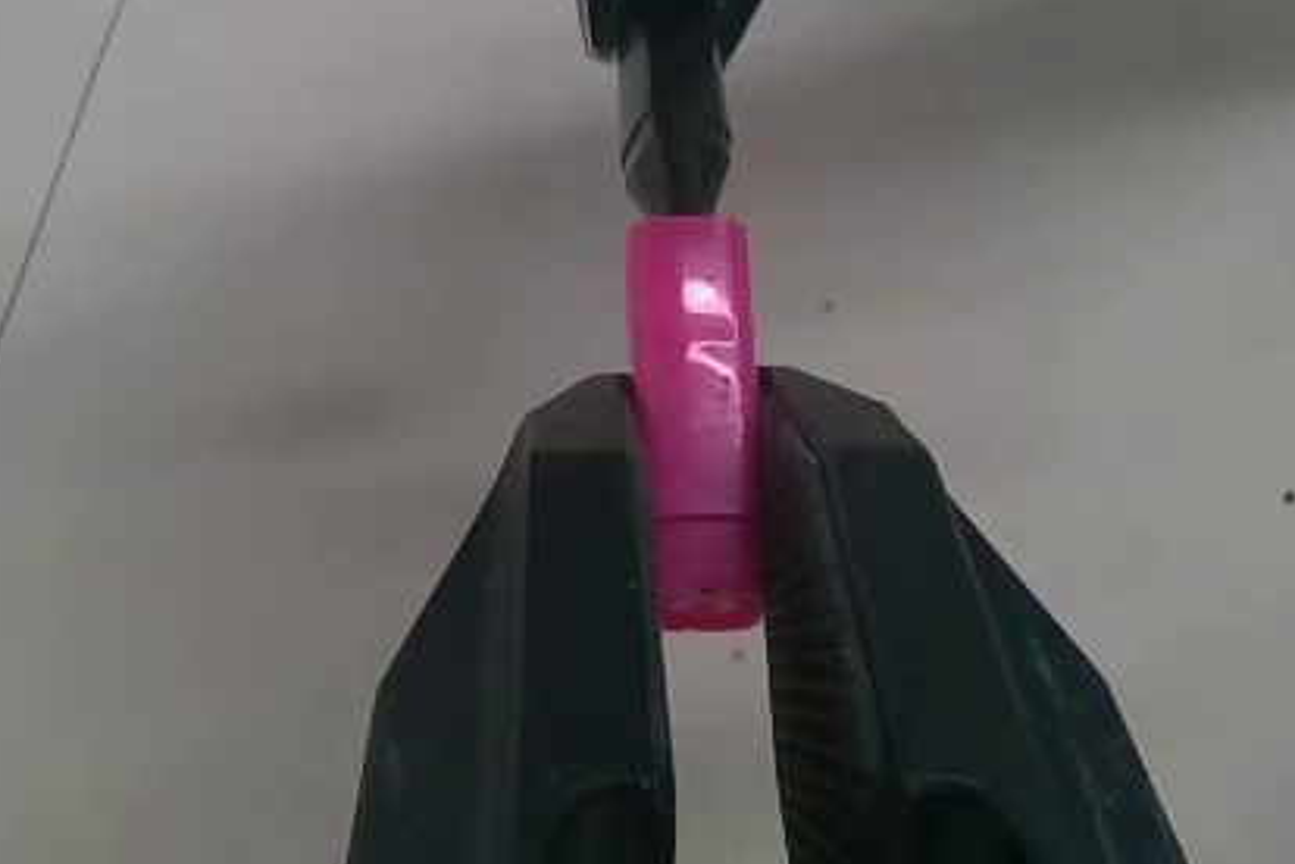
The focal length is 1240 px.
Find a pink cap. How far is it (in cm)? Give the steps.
Pixel: (689, 264)
Edge pixels: (685, 219), (708, 631)
Size in the image = √((708 - 685)² + (631 - 219)²) = 413 px
True size ≈ 3.3 cm
Distance from the camera = focal length × true size / size in the image = 1240 × 3.3 / 413 = 9.9 cm
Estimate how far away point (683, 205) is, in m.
0.104
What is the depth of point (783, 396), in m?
0.091
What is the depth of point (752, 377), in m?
0.095
